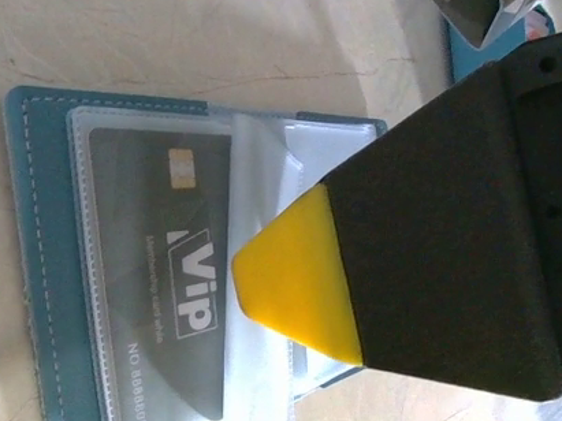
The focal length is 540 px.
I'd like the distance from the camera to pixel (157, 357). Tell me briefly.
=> Relative to the camera, pixel (157, 357) sits at a depth of 14.3 centimetres.
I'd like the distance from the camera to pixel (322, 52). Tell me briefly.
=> Relative to the camera, pixel (322, 52) sits at a depth of 22.0 centimetres.
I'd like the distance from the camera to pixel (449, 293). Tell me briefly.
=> Relative to the camera, pixel (449, 293) sits at a depth of 9.1 centimetres.
